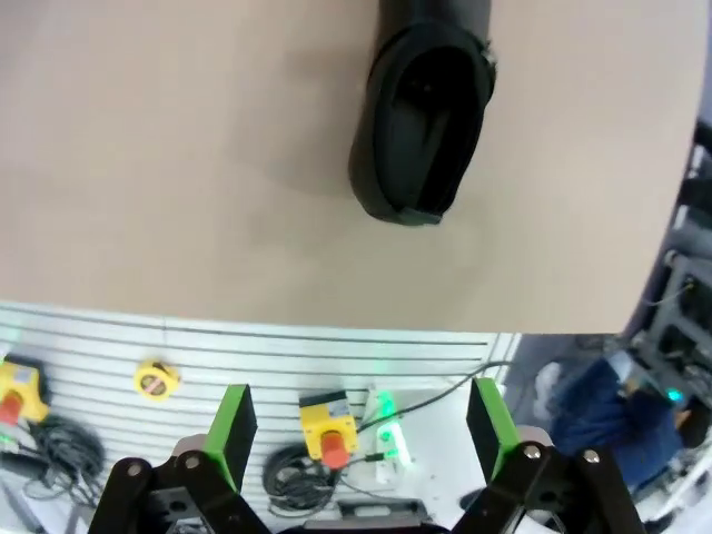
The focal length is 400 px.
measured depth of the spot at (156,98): 25 cm
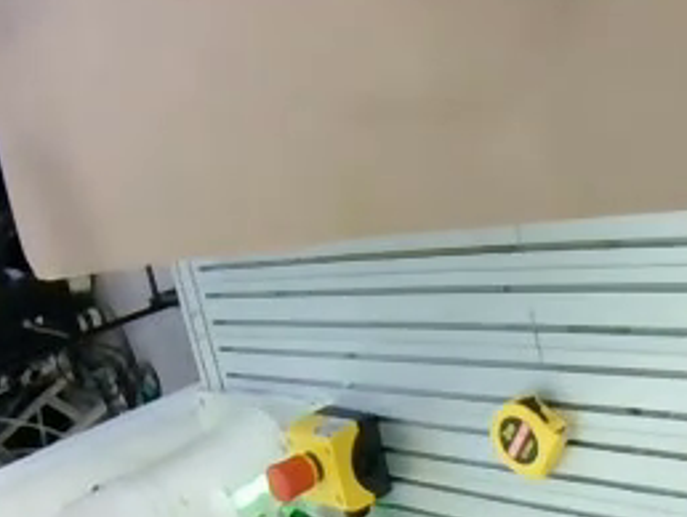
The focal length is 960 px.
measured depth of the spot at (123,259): 87 cm
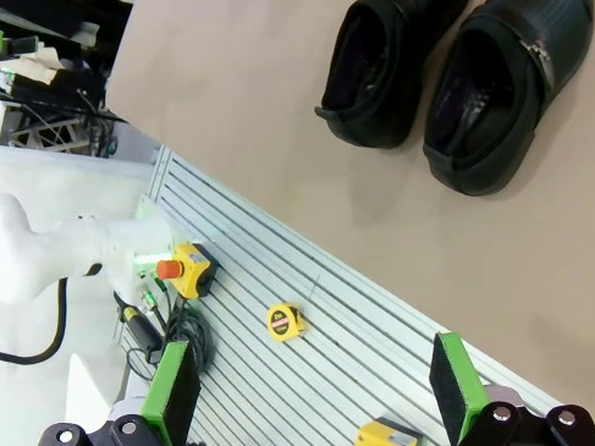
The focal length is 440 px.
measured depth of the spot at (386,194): 44 cm
